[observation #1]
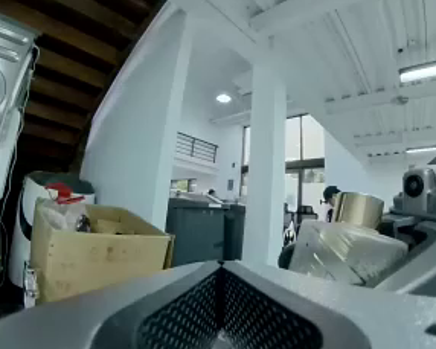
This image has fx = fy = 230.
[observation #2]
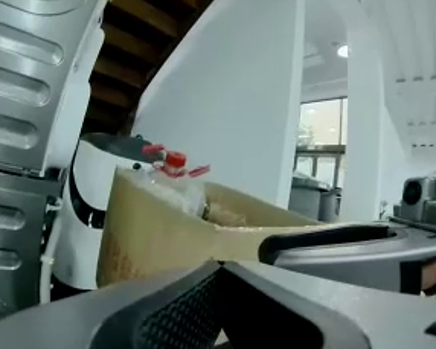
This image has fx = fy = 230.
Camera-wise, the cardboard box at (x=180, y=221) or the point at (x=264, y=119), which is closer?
The cardboard box at (x=180, y=221).
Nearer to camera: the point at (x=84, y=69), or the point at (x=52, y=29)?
The point at (x=52, y=29).
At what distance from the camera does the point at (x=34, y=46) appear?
0.38 meters.
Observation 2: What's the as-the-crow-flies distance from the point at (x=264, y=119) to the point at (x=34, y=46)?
0.92 meters.
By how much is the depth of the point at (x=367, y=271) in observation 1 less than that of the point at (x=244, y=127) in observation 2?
1.03 meters.
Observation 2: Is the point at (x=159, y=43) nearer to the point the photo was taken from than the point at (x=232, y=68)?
No.
